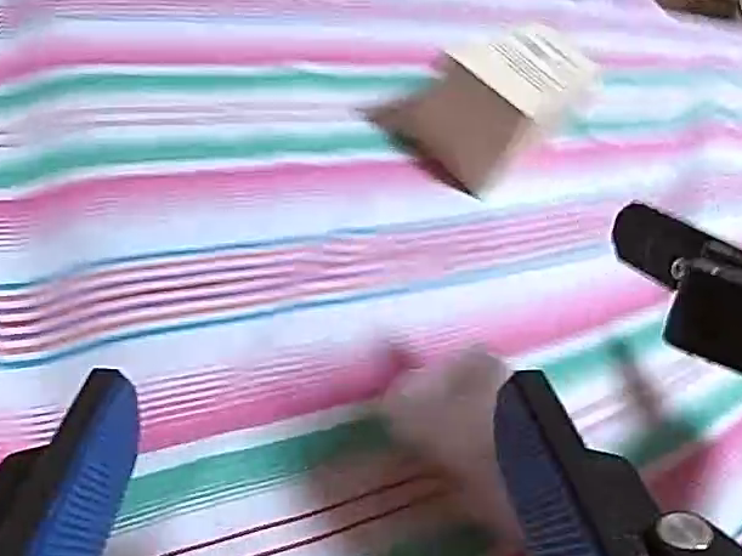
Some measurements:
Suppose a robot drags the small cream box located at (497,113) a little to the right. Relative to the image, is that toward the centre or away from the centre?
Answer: away from the centre
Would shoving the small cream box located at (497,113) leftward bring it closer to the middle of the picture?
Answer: yes
